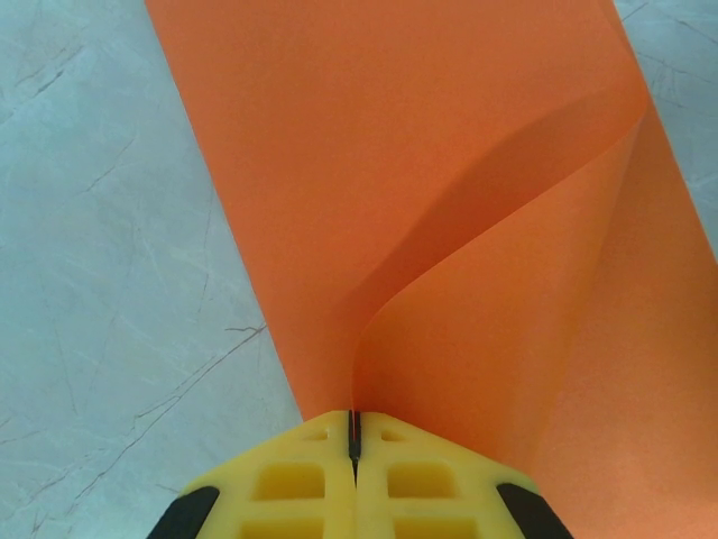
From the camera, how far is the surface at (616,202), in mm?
93 mm
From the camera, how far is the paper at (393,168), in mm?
98 mm
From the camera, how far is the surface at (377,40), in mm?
98 mm
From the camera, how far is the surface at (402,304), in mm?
98 mm
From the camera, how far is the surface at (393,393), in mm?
99 mm
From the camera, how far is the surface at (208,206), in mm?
103 mm
